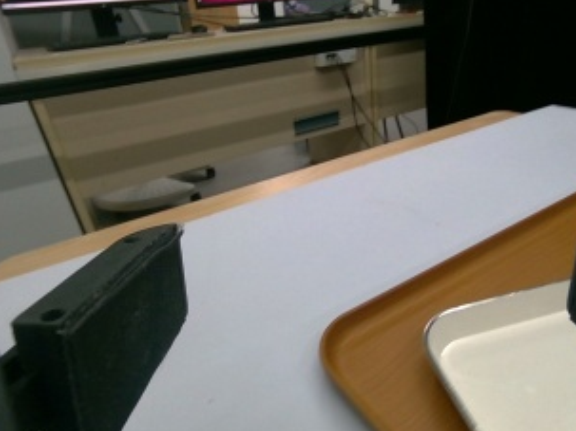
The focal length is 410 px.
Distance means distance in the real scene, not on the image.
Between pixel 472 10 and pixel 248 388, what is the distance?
55.25 inches

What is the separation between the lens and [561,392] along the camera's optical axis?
19.0cm

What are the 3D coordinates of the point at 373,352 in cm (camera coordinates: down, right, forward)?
(8.0, 5.0, 23.6)

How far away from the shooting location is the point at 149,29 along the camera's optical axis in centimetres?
177.7

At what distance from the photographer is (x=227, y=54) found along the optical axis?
43.31 inches

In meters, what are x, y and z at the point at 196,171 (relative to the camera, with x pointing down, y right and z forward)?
(-0.235, -0.482, 2.281)

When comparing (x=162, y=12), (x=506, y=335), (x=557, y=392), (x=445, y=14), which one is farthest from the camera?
(x=162, y=12)

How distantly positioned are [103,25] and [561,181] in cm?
168.1

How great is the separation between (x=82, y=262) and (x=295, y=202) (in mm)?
204

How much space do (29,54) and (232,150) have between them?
662mm

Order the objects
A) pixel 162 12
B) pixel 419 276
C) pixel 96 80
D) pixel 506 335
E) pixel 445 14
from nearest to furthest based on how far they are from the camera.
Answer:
pixel 506 335
pixel 419 276
pixel 96 80
pixel 445 14
pixel 162 12

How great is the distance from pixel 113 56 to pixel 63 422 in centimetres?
130.4

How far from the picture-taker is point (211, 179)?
2188 mm

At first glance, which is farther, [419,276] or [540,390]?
[419,276]

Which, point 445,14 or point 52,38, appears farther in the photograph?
point 52,38

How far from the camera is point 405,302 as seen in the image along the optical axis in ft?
0.874

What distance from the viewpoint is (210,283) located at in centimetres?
32.6

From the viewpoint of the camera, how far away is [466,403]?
7.66 inches

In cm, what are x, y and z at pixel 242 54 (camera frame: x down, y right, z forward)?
(-42.8, -11.8, 110.7)

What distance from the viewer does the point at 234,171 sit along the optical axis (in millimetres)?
2243

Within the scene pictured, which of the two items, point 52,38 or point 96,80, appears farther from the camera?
point 52,38

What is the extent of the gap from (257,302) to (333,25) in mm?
1348

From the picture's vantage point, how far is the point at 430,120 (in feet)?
5.012
